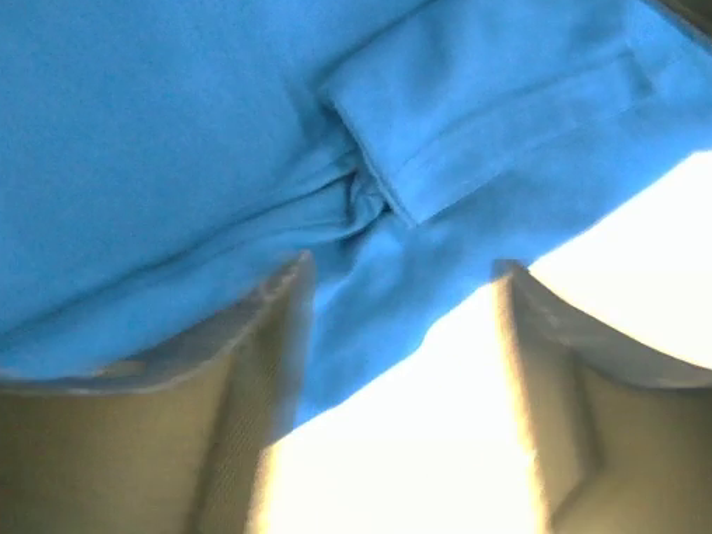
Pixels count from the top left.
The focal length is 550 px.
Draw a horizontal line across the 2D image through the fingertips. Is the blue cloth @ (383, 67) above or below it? above
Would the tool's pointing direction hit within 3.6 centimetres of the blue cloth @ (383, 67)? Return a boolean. true
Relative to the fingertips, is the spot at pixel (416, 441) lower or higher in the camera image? lower
